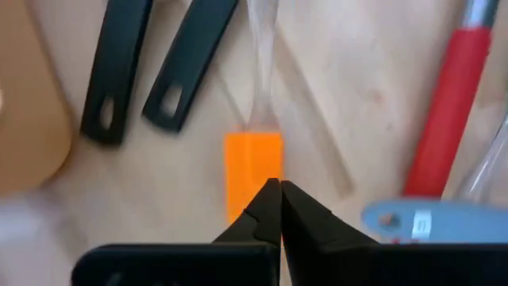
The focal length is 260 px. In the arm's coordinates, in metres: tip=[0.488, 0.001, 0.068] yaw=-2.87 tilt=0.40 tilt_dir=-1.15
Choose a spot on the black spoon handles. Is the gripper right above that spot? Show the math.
Black spoon handles: pixel (119, 71)
Where the gripper would land: (278, 180)
Error right in the image ≈ -0.091 m
Error up in the image ≈ 0.063 m
Image right, in the arm's axes = (cos(yaw), sin(yaw)) = (cos(-2.87), sin(-2.87)) = (-0.963, -0.268)
Image up, in the arm's axes = (-sin(yaw), cos(yaw)) = (0.268, -0.963)
Move = error right · image right + error up · image up = -0.091 · (-0.963, -0.268) + 0.063 · (0.268, -0.963) = (0.105, -0.036) m
Target = tip + move = (0.488, 0.001) + (0.105, -0.036) = (0.593, -0.035) m
Length of the move = √(0.105² + (-0.036)²) = 0.111 m
Lined up (within 0.02 m)? 0.111 ≥ 0.02, so no
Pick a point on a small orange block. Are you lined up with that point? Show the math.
Small orange block: pixel (253, 166)
Where the gripper would land: (278, 180)
Error right in the image ≈ -0.013 m
Error up in the image ≈ 0.009 m
Image right, in the arm's axes = (cos(yaw), sin(yaw)) = (cos(-2.87), sin(-2.87)) = (-0.963, -0.268)
Image up, in the arm's axes = (-sin(yaw), cos(yaw)) = (0.268, -0.963)
Move = error right · image right + error up · image up = -0.013 · (-0.963, -0.268) + 0.009 · (0.268, -0.963) = (0.015, -0.005) m
Target = tip + move = (0.488, 0.001) + (0.015, -0.005) = (0.503, -0.004) m
Length of the move = √(0.015² + (-0.005)²) = 0.016 m
Lined up (within 0.02 m)? 0.016 < 0.02, so yes
